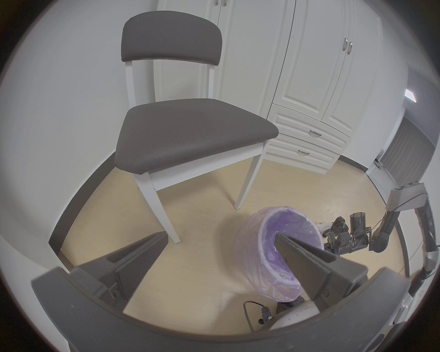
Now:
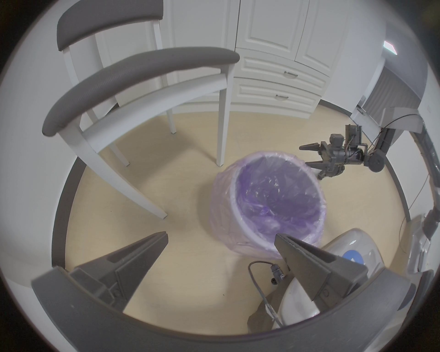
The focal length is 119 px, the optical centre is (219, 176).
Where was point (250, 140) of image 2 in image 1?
[268, 190]
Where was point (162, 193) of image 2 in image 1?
[180, 220]
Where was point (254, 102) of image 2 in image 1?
[278, 153]
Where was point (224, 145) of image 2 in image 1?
[245, 194]
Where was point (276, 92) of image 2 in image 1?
[299, 147]
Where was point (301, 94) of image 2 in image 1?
[322, 151]
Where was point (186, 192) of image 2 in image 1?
[202, 225]
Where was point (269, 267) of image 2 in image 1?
[260, 308]
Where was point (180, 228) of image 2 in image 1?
[189, 256]
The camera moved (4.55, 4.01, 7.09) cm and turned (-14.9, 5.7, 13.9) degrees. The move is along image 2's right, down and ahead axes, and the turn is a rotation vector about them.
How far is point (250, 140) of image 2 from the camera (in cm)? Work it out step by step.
Match in image 1: (268, 190)
Lens distortion: small
With the camera's turn undone = (268, 190) rotated by (14.9, -5.7, -13.9) degrees = (253, 149)
Disparity in y = 149 − 140 = 9 px, too small to triangulate
Depth by eye ≈ 66.9 cm
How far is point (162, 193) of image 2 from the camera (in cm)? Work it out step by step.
Match in image 1: (180, 220)
Lens distortion: too large to triangulate
Depth by eye ≈ 46.7 cm
